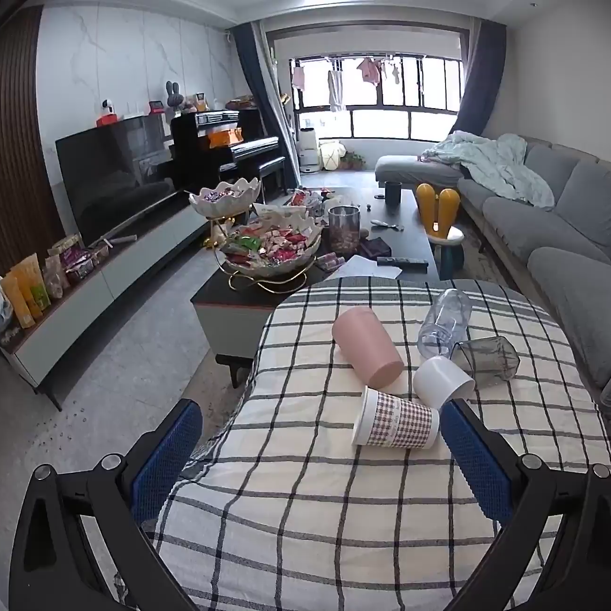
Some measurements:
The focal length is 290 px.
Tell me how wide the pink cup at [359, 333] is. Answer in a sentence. I'd estimate 6.8cm.
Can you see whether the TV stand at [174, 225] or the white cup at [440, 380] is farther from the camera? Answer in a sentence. The TV stand, it's more distant.
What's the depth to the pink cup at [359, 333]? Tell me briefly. Looks like 40.0cm.
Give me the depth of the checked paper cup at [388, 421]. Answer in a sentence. I'd say 29.3cm.
